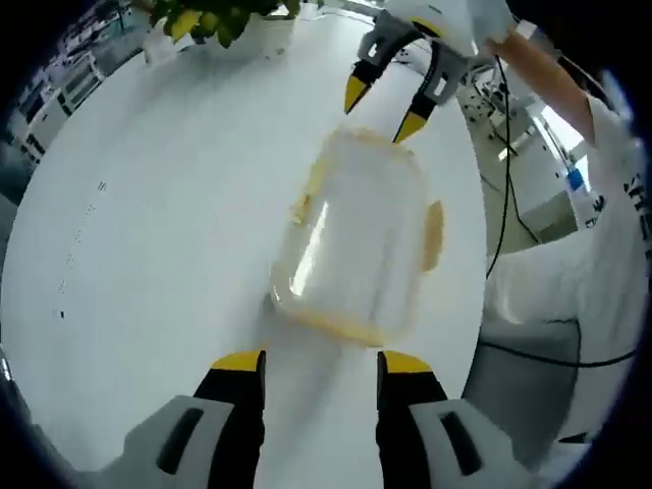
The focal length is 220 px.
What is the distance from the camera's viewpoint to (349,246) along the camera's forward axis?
0.23m

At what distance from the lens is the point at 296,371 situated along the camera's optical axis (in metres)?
0.18

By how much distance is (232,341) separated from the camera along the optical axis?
18.1 cm

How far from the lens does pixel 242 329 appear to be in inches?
7.33

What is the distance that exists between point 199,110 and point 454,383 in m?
0.55

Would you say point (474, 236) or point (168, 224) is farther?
point (474, 236)

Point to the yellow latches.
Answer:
(435, 234)

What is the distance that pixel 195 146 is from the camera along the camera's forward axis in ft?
0.74

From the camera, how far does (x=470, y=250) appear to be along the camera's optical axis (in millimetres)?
268

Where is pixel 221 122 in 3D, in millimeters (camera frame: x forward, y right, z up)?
(244, -145, 188)

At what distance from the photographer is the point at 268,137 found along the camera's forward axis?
250 mm

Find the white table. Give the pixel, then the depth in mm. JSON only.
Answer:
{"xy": [153, 234], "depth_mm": 188}

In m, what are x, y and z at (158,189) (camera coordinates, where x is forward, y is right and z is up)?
(0.202, -0.203, 0.078)

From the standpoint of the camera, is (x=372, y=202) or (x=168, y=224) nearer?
(x=168, y=224)

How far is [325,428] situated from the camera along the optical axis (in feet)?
0.56

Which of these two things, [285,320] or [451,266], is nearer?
[285,320]

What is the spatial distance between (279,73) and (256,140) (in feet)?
0.67

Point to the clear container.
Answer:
[357,239]

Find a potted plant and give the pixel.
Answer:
(219, 20)

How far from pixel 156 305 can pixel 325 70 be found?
49.2 cm

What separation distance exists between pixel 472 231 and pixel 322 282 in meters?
0.25
